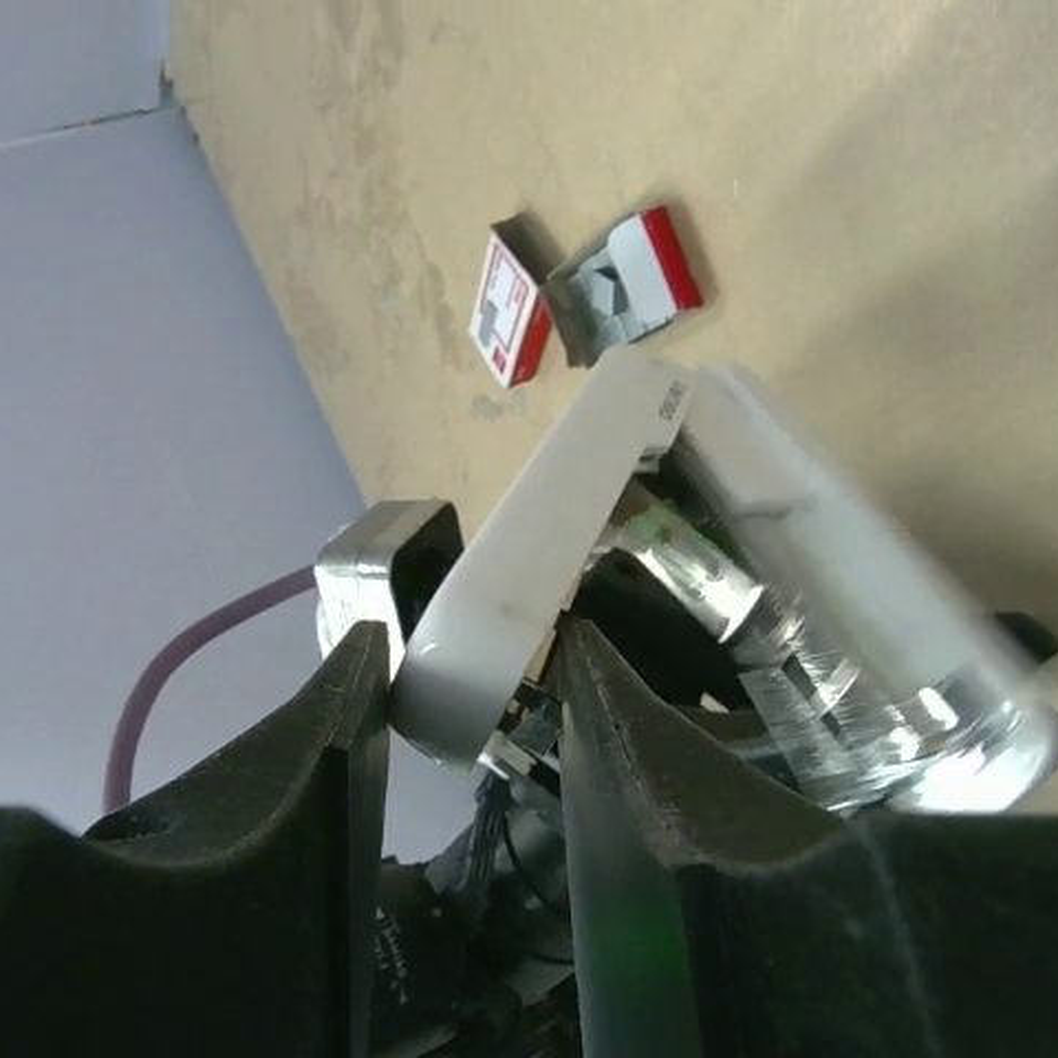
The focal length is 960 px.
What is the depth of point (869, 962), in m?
0.04
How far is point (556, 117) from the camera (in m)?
0.35
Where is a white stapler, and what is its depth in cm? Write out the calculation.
Location: (594, 474)
Endpoints: (488, 518), (578, 578)
Span in the image = sqrt((578 - 488)^2 + (578 - 518)^2) = 108 px
Physical span ≈ 1.7 cm
Distance = focal length * physical span / span in the image = 960 * 1.7 / 108 = 15.1 cm
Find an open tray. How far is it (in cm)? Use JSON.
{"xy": [631, 276], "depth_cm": 32.3}
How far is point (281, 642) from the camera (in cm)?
81.6
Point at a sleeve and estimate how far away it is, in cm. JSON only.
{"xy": [510, 309], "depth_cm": 40.4}
